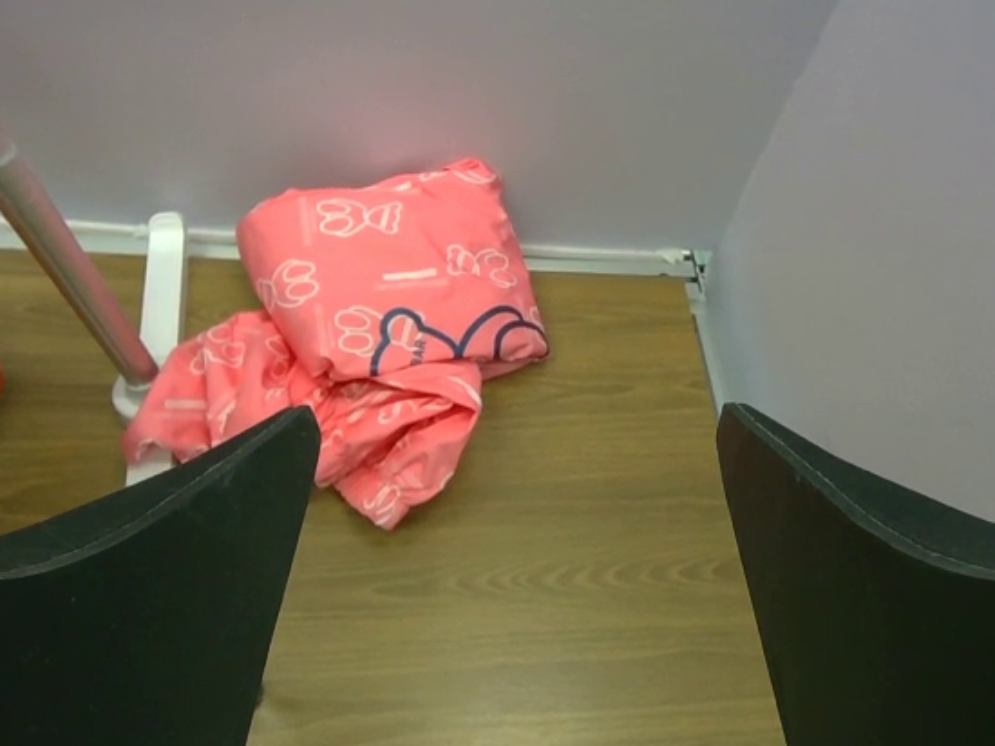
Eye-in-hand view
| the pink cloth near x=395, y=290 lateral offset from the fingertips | Left 11 centimetres. |
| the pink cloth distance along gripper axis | 30 centimetres. |
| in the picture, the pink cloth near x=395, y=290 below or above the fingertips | Above. |
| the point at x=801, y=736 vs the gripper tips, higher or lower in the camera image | Lower. |
